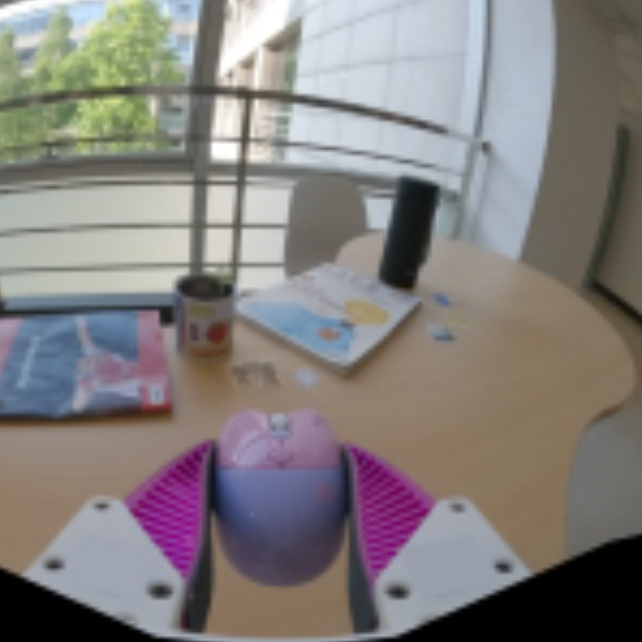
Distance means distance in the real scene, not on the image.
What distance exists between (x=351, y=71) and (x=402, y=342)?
256.6 cm

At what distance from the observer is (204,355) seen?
1.427 feet

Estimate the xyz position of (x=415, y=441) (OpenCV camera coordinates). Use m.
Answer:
(0.105, 0.129, 0.385)

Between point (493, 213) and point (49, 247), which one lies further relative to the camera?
point (493, 213)

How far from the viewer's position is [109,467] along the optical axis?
0.28m

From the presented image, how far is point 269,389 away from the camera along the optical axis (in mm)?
416

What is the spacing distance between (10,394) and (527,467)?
586mm

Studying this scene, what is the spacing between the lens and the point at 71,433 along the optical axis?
295mm

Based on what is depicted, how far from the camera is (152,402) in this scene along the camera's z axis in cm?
35.2

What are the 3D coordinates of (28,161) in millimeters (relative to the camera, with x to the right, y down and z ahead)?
(-1321, -735, 1216)

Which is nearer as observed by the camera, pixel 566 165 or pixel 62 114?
pixel 62 114

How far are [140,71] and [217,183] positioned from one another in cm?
66.3

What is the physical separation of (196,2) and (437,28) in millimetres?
1668

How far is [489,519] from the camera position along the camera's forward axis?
0.984ft

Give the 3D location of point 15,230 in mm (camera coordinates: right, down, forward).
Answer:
(-1420, -422, 1295)

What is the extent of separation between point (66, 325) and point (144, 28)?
153.4 centimetres

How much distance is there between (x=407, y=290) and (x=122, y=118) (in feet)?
4.76

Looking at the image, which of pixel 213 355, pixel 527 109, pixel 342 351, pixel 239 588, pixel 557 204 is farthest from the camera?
pixel 557 204

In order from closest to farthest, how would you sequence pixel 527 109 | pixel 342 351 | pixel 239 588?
1. pixel 239 588
2. pixel 342 351
3. pixel 527 109

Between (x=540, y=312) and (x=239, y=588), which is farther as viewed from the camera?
(x=540, y=312)

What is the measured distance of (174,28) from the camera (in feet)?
3.92

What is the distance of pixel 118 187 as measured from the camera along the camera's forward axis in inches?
57.72

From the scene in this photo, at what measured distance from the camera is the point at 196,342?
0.42m
